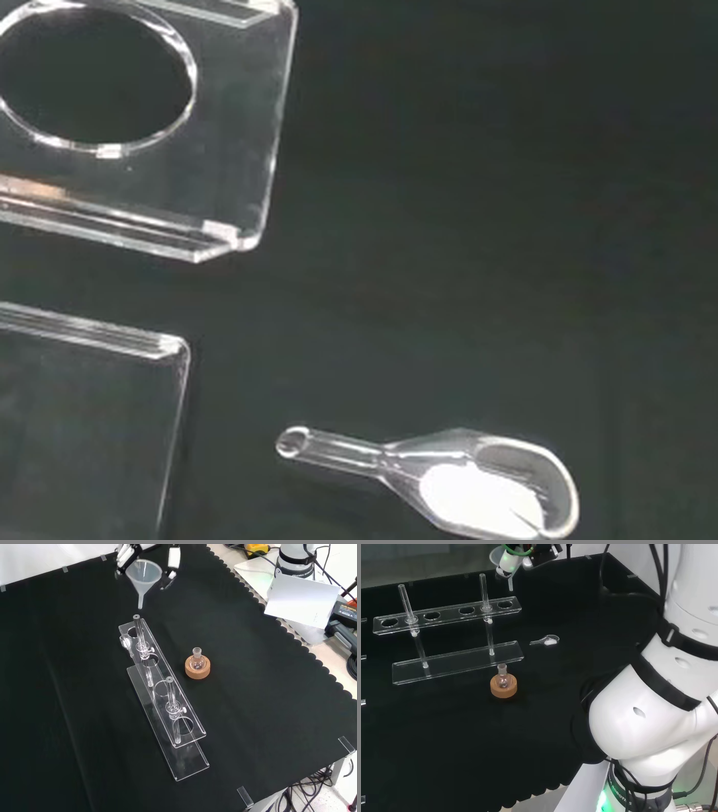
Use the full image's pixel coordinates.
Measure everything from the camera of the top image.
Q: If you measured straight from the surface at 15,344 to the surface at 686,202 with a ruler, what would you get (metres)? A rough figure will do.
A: Around 0.30 metres
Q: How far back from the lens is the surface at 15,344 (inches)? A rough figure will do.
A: Around 17 inches
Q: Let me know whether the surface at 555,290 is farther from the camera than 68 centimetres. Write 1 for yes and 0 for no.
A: 0
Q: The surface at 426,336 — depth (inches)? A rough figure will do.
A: Around 19 inches
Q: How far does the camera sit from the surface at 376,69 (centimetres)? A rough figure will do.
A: Around 56 centimetres
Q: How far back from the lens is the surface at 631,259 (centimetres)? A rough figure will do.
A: Around 54 centimetres
